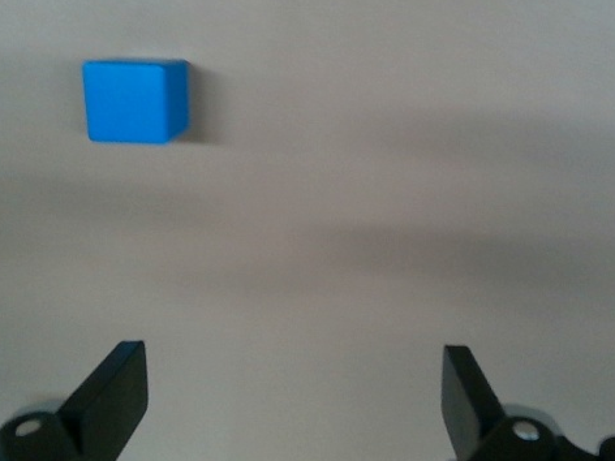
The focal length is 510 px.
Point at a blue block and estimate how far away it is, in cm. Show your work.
Position in the image: (137, 97)
Edge pixels: (85, 100), (188, 100)
Apparent span = 188 − 85 = 103 px
Physical span ≈ 6.3 cm
Distance from the camera = focal length × physical span / apparent span = 510 × 6.3 / 103 = 31.2 cm
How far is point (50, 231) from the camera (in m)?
0.379
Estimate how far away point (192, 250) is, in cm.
38.3
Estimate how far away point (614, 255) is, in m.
0.383
